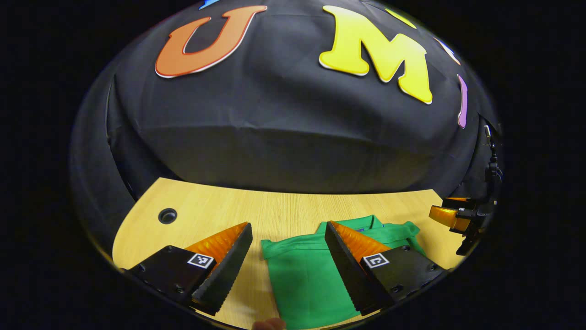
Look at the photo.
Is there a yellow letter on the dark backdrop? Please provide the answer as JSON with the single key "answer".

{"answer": "yes"}

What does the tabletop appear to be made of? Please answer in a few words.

Light-coloured wood or wood laminate.

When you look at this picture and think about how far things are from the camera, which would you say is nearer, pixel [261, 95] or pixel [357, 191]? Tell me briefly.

Pixel [261, 95], by the look of it.

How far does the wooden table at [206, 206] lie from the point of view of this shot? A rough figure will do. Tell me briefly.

It's 30 centimeters away.

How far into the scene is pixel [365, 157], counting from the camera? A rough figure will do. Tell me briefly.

Its depth is about 31 centimeters.

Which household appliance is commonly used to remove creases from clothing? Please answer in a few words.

A clothes iron.

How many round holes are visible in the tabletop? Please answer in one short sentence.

There is one round hole visible in the tabletop.

